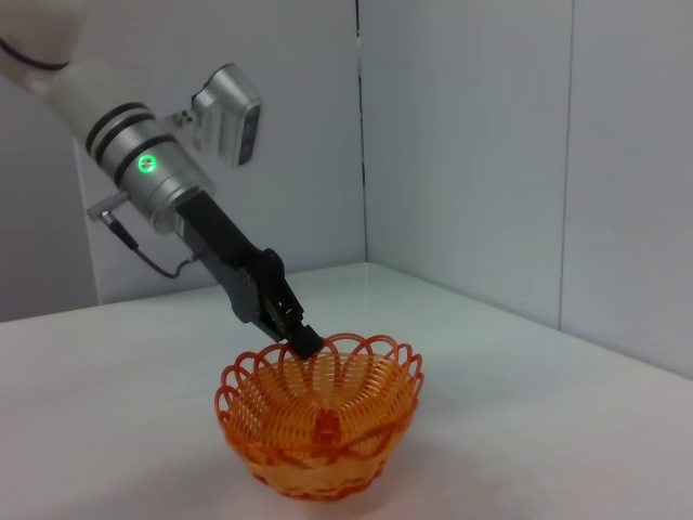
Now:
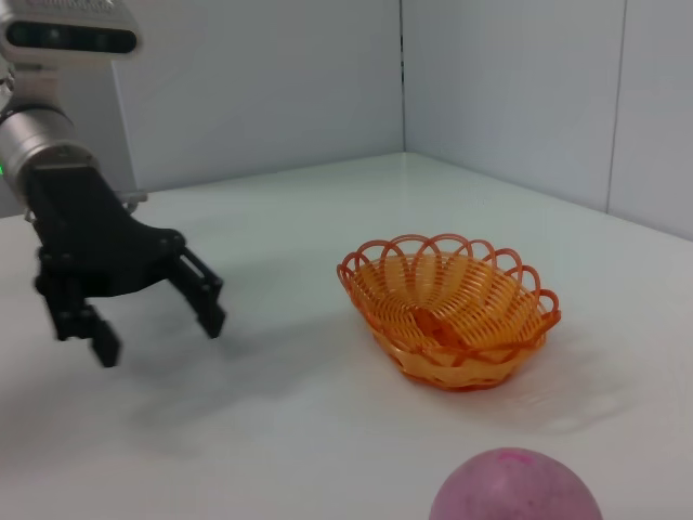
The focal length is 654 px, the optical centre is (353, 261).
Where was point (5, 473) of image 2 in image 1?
out of view
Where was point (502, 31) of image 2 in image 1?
[454, 155]
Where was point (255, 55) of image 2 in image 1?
[219, 170]
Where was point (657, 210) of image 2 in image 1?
[604, 327]
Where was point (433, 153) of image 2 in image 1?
[392, 263]
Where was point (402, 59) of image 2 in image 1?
[361, 174]
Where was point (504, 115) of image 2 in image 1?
[457, 231]
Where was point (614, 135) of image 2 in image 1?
[560, 255]
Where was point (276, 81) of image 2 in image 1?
[240, 194]
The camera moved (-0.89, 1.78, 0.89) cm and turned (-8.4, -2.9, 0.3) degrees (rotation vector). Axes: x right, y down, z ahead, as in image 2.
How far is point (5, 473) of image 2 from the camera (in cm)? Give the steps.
In image 1: out of view, so can't triangulate
Depth by eye ≈ 34.0 cm
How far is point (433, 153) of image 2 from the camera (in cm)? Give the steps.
In image 1: (392, 263)
Lens distortion: small
With the camera's turn undone = (392, 263) rotated by (8.4, 2.9, -0.3) degrees = (426, 166)
Parallax in y = 166 − 153 = 13 px
Pixels from centre = 166 − 261 = -95 px
Depth = (focal length × move down − pixels from centre × move ahead) / parallax = (654 × 1.78 − (-95) × 0.89) / 13 = (1164.12 − (-84.55)) / 13 = 1248.67 / 13 = 96.1 cm
